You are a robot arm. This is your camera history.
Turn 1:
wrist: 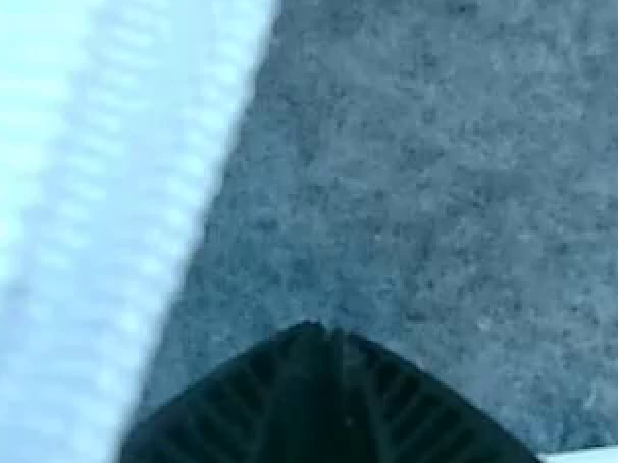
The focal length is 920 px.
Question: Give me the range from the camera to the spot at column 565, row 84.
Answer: 13.2 cm

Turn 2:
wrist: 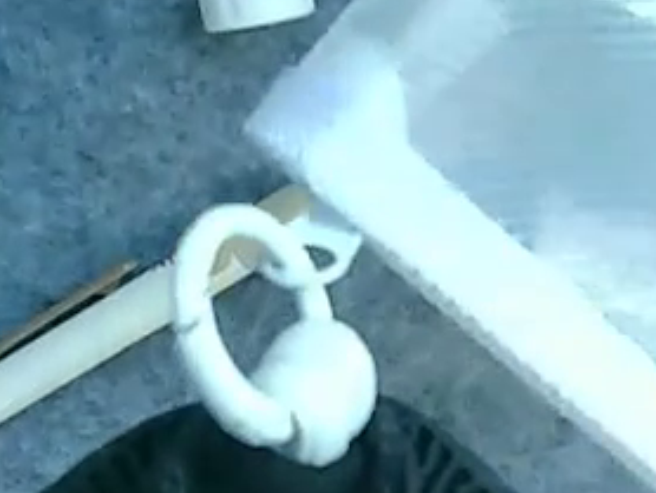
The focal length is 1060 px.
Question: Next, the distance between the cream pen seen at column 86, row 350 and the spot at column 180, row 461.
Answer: 9.6 cm

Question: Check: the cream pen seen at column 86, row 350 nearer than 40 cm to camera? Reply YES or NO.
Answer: YES

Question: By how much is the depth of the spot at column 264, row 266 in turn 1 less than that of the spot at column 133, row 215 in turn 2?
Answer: 6.7 cm

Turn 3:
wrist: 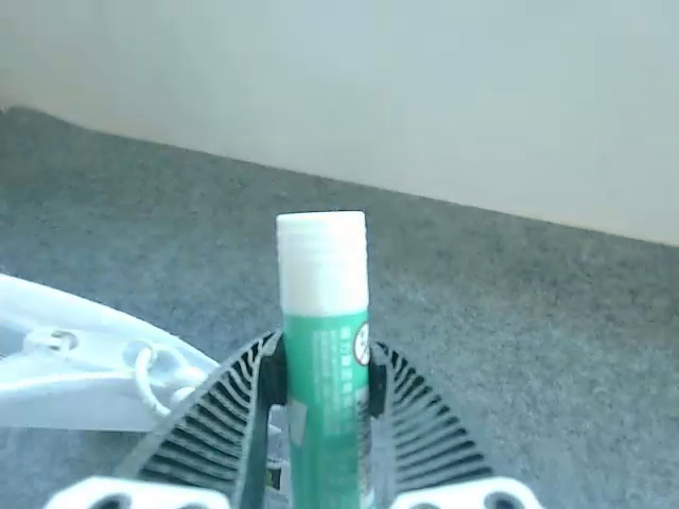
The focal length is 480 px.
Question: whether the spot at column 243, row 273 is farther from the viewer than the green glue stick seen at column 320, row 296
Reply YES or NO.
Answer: YES

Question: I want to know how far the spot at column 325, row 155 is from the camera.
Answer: 48.8 cm

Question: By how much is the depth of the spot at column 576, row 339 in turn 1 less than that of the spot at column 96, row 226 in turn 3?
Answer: 31.9 cm

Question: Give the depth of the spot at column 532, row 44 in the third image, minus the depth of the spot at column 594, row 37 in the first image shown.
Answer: 21.8 cm

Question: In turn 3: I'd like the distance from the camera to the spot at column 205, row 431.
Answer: 9.2 cm

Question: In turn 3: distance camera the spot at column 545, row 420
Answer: 30.9 cm

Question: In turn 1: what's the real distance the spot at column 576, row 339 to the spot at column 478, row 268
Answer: 1.7 cm

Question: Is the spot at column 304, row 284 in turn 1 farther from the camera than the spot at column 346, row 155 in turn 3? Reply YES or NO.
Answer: NO

